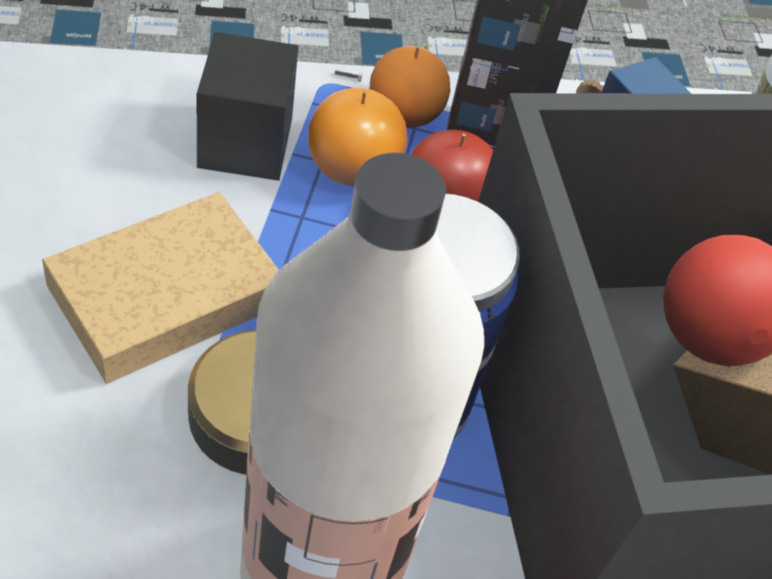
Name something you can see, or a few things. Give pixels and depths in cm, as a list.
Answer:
- bottle (358, 385): 37.8 cm

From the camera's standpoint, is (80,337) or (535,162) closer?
(535,162)

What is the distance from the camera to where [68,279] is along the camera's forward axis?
0.66 meters

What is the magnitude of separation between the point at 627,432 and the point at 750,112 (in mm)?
250

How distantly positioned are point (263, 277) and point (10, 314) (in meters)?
0.16

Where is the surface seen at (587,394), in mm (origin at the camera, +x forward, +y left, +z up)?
(504, -95, -49)

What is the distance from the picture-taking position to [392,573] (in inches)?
20.25

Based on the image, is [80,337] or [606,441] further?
[80,337]

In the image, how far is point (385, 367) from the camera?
0.38 metres

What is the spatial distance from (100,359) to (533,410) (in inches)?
10.08

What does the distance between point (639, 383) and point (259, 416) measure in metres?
0.35

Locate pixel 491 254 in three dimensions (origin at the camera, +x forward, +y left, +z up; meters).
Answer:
(0.551, -0.054, 0.018)

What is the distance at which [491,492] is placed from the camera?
637 mm

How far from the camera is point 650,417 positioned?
0.68 metres

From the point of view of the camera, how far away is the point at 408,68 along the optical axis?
0.78 metres

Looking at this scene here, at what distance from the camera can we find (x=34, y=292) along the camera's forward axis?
2.240 feet

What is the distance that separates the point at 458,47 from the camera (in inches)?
76.66
